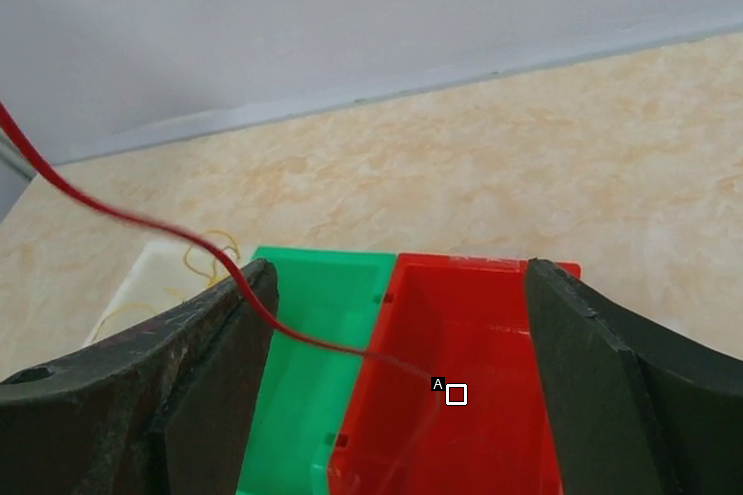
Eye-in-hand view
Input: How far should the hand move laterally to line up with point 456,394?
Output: right: 3.0cm
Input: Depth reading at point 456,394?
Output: 37.6cm
